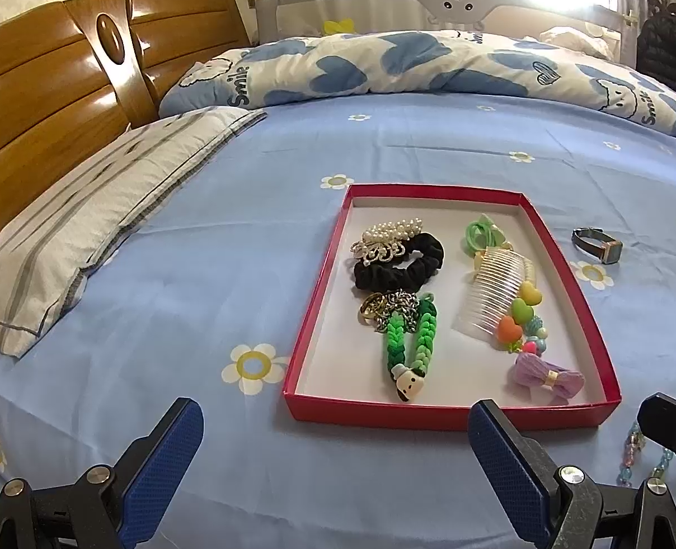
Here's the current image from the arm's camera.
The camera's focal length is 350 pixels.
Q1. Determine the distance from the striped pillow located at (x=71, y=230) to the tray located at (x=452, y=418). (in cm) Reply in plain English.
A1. The 3D distance between the striped pillow located at (x=71, y=230) and the tray located at (x=452, y=418) comes to 48.3 cm.

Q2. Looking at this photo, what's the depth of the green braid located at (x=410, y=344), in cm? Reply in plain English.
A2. The distance from the camera to the green braid located at (x=410, y=344) is 23.8 cm.

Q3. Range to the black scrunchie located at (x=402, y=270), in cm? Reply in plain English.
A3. The black scrunchie located at (x=402, y=270) sits 27.8 cm from the camera.

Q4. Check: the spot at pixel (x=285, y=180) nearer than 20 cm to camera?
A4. Nope.

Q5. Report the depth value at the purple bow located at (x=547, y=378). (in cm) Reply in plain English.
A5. The z-distance from the camera to the purple bow located at (x=547, y=378) is 18.0 cm.

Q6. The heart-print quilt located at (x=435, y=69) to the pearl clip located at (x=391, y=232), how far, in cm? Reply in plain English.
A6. The Euclidean distance from the heart-print quilt located at (x=435, y=69) to the pearl clip located at (x=391, y=232) measures 74.4 cm.

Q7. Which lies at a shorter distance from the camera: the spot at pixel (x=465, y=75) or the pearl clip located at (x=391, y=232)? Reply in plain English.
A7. From the camera's viewpoint, the closer of the spot at pixel (x=465, y=75) and the pearl clip located at (x=391, y=232) is the pearl clip located at (x=391, y=232).

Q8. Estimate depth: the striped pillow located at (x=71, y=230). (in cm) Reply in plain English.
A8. The striped pillow located at (x=71, y=230) sits 36.1 cm from the camera.

